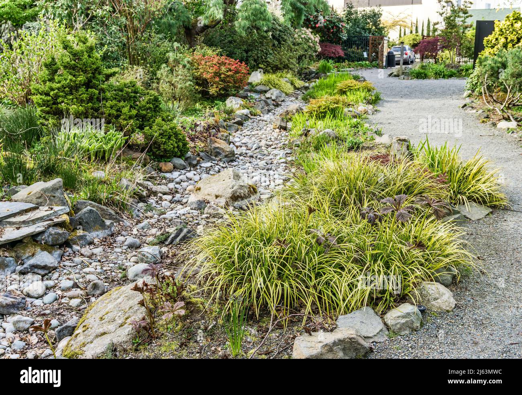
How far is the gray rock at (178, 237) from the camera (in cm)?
419.9
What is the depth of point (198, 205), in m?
5.05
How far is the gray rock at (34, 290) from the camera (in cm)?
333.8
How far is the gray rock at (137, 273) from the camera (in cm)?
357.0
